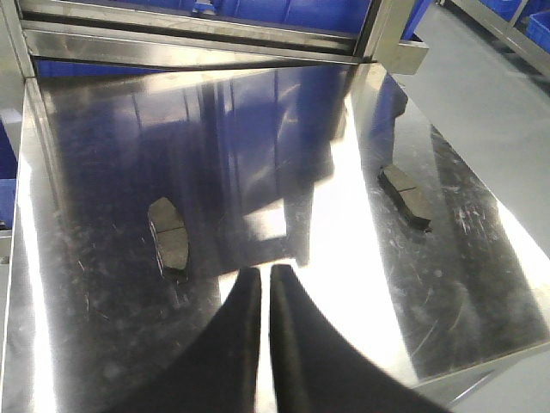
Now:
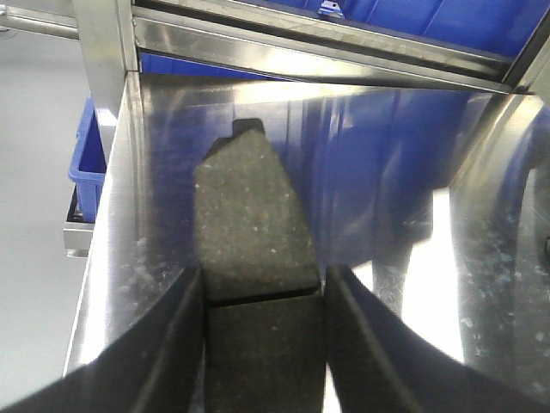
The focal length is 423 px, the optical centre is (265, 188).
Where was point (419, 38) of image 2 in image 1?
[280, 25]
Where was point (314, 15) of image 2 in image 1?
[188, 13]
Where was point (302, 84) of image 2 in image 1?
[187, 73]
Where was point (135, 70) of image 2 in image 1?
[32, 76]
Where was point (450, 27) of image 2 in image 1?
[305, 14]
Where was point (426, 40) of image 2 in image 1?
[286, 27]
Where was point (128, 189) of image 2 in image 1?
[41, 175]
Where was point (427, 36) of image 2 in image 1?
[287, 23]
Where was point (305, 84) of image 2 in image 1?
[189, 73]
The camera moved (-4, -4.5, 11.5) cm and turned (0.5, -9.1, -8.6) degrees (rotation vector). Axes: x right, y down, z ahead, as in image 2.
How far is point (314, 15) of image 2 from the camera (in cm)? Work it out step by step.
Match in image 1: (188, 13)
Lens distortion: small
With the camera's turn undone = (188, 13) rotated by (-0.5, 9.1, 8.6) degrees = (282, 15)
Parallax in x = 282 - 314 = -32 px
Pixels from centre = 282 - 265 = 17 px
Depth = (focal length * move right - pixels from centre * move ahead) / parallax = (423 * (-4) - 17 * 11.5) / (-32) = (-1692 - 195.5) / (-32) = -1887.5 / (-32) = 59.0 cm
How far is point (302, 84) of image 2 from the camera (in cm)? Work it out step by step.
Match in image 1: (187, 73)
Lens distortion: small
With the camera's turn undone = (187, 73) rotated by (-0.5, 9.1, 8.6) degrees = (272, 73)
Parallax in x = 272 - 302 = -30 px
Pixels from centre = 272 - 265 = 7 px
Depth = (focal length * move right - pixels from centre * move ahead) / parallax = (423 * (-4) - 7 * 11.5) / (-30) = (-1692 - 80.5) / (-30) = -1772.5 / (-30) = 59.1 cm
